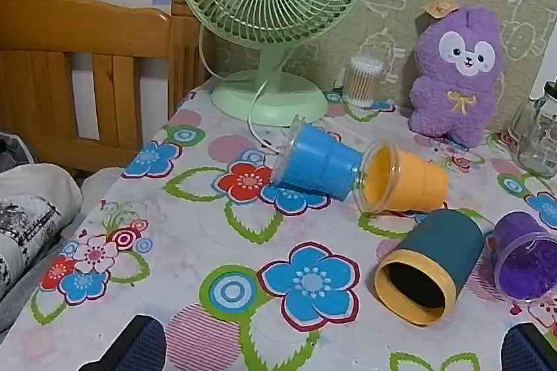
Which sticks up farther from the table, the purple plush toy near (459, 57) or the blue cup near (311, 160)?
The purple plush toy is taller.
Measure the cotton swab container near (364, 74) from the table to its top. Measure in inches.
Its top is 2.9 inches up.
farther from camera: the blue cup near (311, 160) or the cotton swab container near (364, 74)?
The cotton swab container, I'd say.
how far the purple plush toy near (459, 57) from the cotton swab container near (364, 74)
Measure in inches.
My estimate is 6.0 inches.
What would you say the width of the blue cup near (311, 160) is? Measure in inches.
Around 3.1 inches across.
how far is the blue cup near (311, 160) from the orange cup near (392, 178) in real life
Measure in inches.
Somewhere around 3.2 inches.
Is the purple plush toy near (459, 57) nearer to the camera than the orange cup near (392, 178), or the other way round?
The orange cup is closest.
